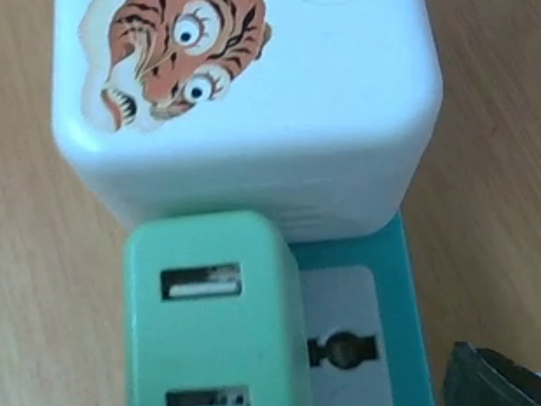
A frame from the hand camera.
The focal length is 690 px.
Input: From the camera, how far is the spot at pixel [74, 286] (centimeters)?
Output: 18.5 cm
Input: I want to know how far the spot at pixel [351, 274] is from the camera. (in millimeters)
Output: 147 mm
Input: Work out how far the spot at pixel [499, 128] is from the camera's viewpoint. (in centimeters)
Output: 18.4 cm
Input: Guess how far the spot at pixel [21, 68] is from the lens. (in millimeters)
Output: 204 mm
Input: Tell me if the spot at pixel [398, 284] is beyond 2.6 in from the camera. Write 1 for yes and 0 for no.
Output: 1
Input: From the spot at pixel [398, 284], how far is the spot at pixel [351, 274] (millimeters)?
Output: 9 mm
